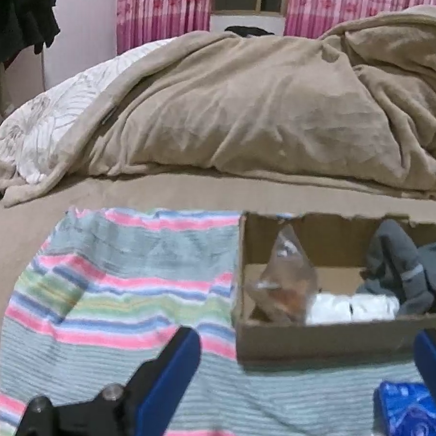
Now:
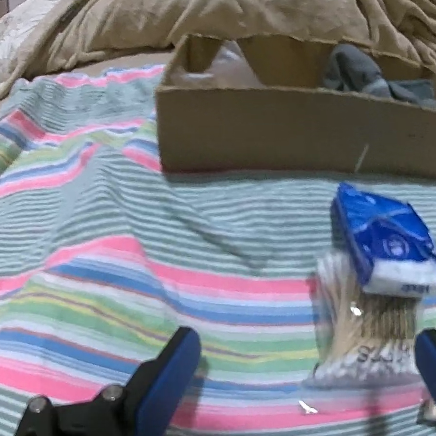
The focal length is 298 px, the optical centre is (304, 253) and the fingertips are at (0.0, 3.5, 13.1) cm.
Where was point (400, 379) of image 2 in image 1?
out of view
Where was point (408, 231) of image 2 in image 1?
[429, 413]
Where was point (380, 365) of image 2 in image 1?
out of view
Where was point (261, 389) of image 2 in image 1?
out of view
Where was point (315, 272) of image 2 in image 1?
out of view
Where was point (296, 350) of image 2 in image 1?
out of view
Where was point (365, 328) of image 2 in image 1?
out of view
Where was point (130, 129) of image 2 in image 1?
[194, 294]
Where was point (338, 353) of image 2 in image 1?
out of view
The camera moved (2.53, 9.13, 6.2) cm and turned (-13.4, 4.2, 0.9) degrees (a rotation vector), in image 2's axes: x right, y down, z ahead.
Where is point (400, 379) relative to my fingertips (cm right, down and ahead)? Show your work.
In image 1: out of view, so can't triangulate
Depth: about 15.6 cm
Right of the camera: about 5.6 cm
Down from the camera: about 7.3 cm
Offset = (right, down, depth) - fingertips = (5.6, 7.3, 15.6) - (0.0, 3.5, 13.1) = (5.6, 3.8, 2.5) cm
Between the fingers? no
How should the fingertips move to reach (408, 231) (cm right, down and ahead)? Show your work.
In image 1: (429, 413)
Lens distortion: too large to triangulate
Depth: about 16.7 cm
Right of the camera: about 6.1 cm
Down from the camera: about -1.3 cm
Offset = (right, down, depth) - fingertips = (6.1, -1.3, 16.7) - (0.0, 3.5, 13.1) = (6.1, -4.8, 3.6) cm
Between the fingers? no
